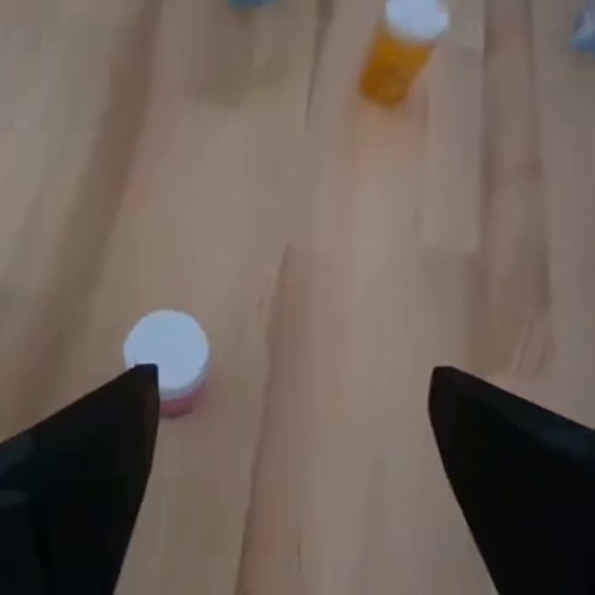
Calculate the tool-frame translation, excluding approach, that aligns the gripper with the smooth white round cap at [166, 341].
left: 5.1 cm and down: 4.4 cm
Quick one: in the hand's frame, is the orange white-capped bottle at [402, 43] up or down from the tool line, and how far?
up: 9.7 cm
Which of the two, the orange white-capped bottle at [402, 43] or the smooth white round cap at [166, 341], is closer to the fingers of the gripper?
the smooth white round cap
